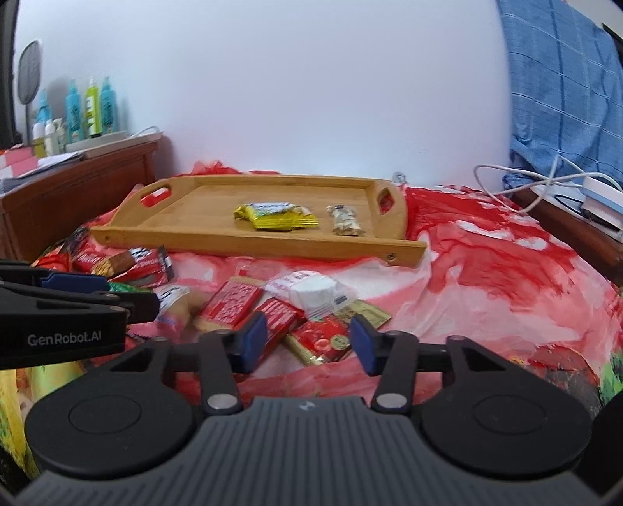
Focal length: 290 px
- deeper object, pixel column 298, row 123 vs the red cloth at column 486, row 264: pixel column 298, row 123
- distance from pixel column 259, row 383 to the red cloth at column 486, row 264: 25.2 cm
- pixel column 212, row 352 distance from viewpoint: 8.0 cm
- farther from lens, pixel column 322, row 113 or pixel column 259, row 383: pixel column 322, row 113
